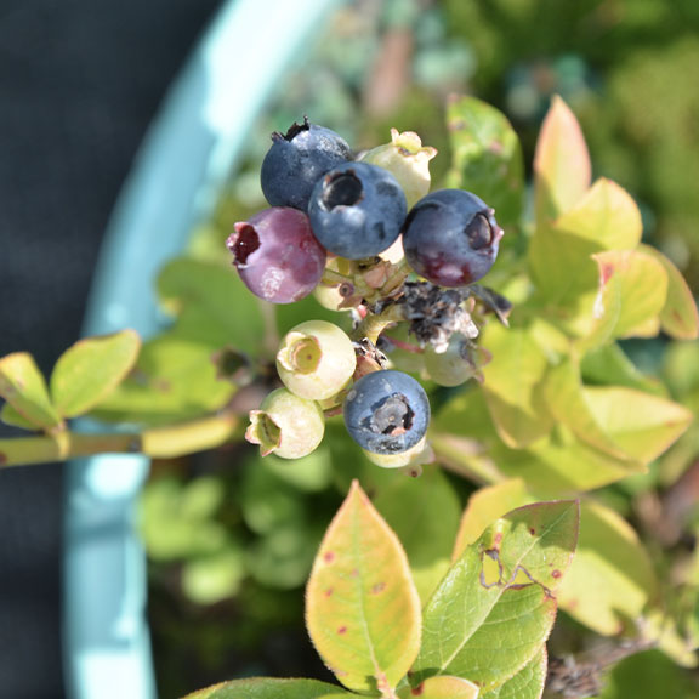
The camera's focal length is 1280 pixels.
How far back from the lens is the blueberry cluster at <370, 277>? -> about 181 mm
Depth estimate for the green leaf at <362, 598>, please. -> about 172 mm
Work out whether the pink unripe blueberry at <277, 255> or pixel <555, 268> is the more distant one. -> pixel <555, 268>
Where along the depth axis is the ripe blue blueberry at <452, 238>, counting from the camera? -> about 165 mm
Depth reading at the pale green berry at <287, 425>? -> about 176 mm
